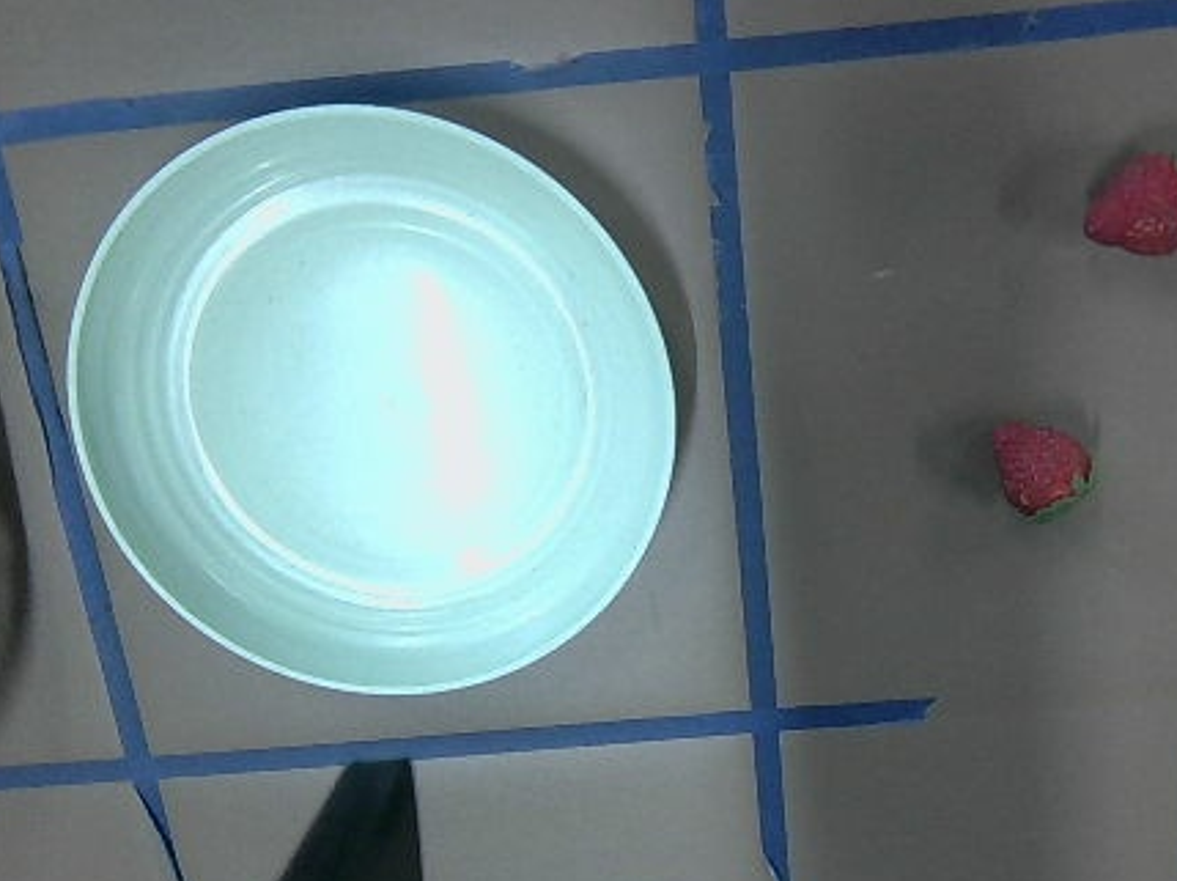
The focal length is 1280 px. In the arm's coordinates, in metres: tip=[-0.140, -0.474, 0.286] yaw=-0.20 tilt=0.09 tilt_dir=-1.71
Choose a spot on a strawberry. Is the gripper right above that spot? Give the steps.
Strawberry: at (1153, 207)
Going straight down, the gripper lands at: (754, 341)
Offset right in the image ≈ 0.120 m
Offset up in the image ≈ 0.045 m
Image right, in the arm's axes = (cos(yaw), sin(yaw)) = (cos(-0.20), sin(-0.20)) = (0.980, -0.199)
Image up, in the arm's axes = (-sin(yaw), cos(yaw)) = (0.199, 0.980)
Move = offset right · image right + offset up · image up = 0.120 · (0.980, -0.199) + 0.045 · (0.199, 0.980) = (0.127, 0.020) m
Goal = tip + move = (-0.140, -0.474) + (0.127, 0.020) = (-0.013, -0.454) m
Distance to move = √(0.127² + 0.020²) = 0.129 m
Lined up (within 0.02 m)? 0.129 ≥ 0.02, so no
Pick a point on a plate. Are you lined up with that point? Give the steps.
Plate: at (371, 385)
Going straight down, the gripper lands at: (754, 341)
Offset right in the image ≈ -0.129 m
Offset up in the image ≈ -0.012 m
Image right, in the arm's axes = (cos(yaw), sin(yaw)) = (cos(-0.20), sin(-0.20)) = (0.980, -0.199)
Image up, in the arm's axes = (-sin(yaw), cos(yaw)) = (0.199, 0.980)
Move = offset right · image right + offset up · image up = -0.129 · (0.980, -0.199) + (-0.012) · (0.199, 0.980) = (-0.129, 0.014) m
Goal = tip + move = (-0.140, -0.474) + (-0.129, 0.014) = (-0.269, -0.460) m
Distance to move = √((-0.129)² + 0.014²) = 0.130 m
Lined up (within 0.02 m)? 0.130 ≥ 0.02, so no
